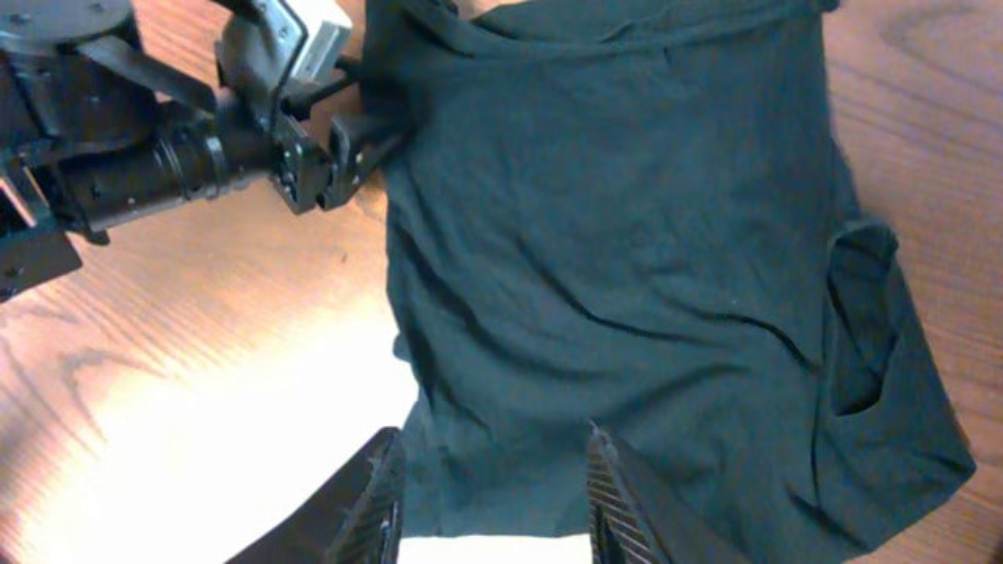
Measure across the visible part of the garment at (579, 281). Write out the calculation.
Real span ≈ 33.1 cm
Edges: (389, 281), (903, 281)
Span in pixels = 903 - 389 = 514 px
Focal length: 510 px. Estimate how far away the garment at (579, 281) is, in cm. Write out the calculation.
Distance = focal length × real span / span in pixels = 510 × 33.1 / 514 = 32.8 cm
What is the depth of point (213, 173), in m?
0.283
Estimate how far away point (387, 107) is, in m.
0.385
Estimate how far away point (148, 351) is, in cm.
40.1
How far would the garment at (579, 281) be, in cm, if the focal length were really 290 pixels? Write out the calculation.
Distance = focal length × real span / span in pixels = 290 × 33.1 / 514 = 18.7 cm
